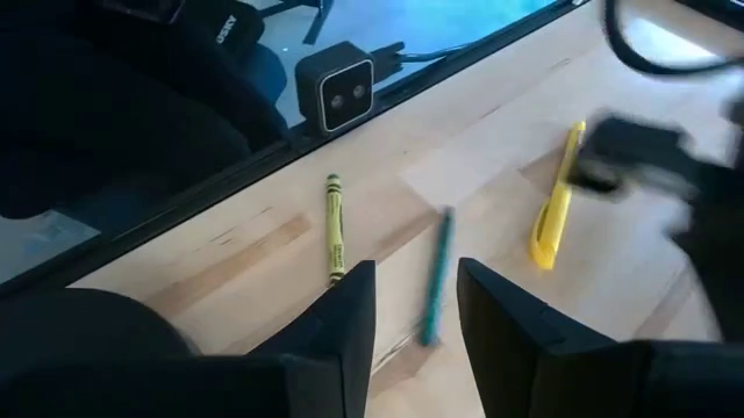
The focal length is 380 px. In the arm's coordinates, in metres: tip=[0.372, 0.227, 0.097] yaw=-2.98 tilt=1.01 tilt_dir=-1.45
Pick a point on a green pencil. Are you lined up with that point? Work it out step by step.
Green pencil: at (436, 279)
Where the gripper would land if lowered vertically: (385, 366)
Error right in the picture ≈ 0.029 m
Error up in the picture ≈ 0.047 m
Picture right, in the arm's axes = (cos(yaw), sin(yaw)) = (cos(-2.98), sin(-2.98)) = (-0.987, -0.161)
Picture up, in the arm's axes = (-sin(yaw), cos(yaw)) = (0.161, -0.987)
Move = error right × picture right + error up × picture up = 0.029 × (-0.987, -0.161) + 0.047 × (0.161, -0.987) = (-0.021, -0.051) m
New position = tip + move = (0.372, 0.227) + (-0.021, -0.051) = (0.351, 0.176) m
Distance to move = √((-0.021)² + (-0.051)²) = 0.055 m
Lined up (within 0.02 m)? 0.055 ≥ 0.02, so no
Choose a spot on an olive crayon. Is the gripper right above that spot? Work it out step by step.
Olive crayon: at (334, 226)
Where the gripper would land if lowered vertically: (385, 366)
Error right in the picture ≈ -0.031 m
Error up in the picture ≈ 0.078 m
Picture right, in the arm's axes = (cos(yaw), sin(yaw)) = (cos(-2.98), sin(-2.98)) = (-0.987, -0.161)
Picture up, in the arm's axes = (-sin(yaw), cos(yaw)) = (0.161, -0.987)
Move = error right × picture right + error up × picture up = -0.031 × (-0.987, -0.161) + 0.078 × (0.161, -0.987) = (0.043, -0.072) m
New position = tip + move = (0.372, 0.227) + (0.043, -0.072) = (0.415, 0.155) m
Distance to move = √(0.043² + (-0.072)²) = 0.084 m
Lined up (within 0.02 m)? 0.084 ≥ 0.02, so no
